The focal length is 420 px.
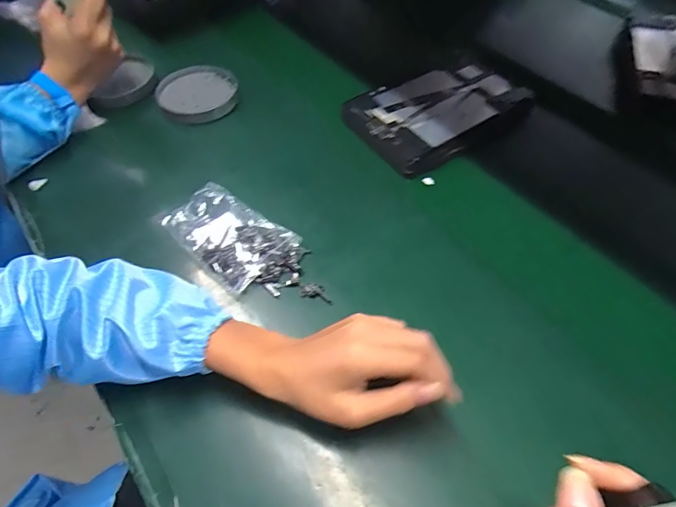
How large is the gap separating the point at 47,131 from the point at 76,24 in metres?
0.172

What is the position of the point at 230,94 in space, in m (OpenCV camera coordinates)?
(-0.159, -0.236, 0.617)

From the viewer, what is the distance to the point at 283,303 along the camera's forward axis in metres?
0.434

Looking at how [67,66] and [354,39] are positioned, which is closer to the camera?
[67,66]

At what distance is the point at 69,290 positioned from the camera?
324mm

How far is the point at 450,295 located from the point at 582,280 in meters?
0.135

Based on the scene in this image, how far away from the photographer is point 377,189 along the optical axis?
20.89 inches

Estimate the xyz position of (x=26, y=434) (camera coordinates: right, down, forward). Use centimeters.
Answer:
(-79.3, 46.2, 106.4)

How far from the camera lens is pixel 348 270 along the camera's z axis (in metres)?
0.448

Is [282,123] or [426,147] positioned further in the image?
[282,123]

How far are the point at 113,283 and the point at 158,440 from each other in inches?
5.51

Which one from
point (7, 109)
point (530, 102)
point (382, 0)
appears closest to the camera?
point (7, 109)

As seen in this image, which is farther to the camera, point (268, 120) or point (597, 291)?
point (268, 120)

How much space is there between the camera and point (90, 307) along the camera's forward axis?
0.329 m

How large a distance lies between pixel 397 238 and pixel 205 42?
2.034 ft

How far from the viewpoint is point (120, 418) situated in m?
0.365

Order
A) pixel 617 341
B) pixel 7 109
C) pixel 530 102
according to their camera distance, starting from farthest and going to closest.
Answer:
1. pixel 530 102
2. pixel 7 109
3. pixel 617 341

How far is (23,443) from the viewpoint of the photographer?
1038 mm

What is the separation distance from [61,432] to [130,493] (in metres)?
0.820

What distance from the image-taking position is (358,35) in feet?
4.735

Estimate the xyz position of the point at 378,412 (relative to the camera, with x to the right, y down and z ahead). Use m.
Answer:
(0.029, 0.113, 0.297)

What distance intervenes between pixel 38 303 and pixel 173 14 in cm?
60.0

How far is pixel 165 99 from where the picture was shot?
2.006ft
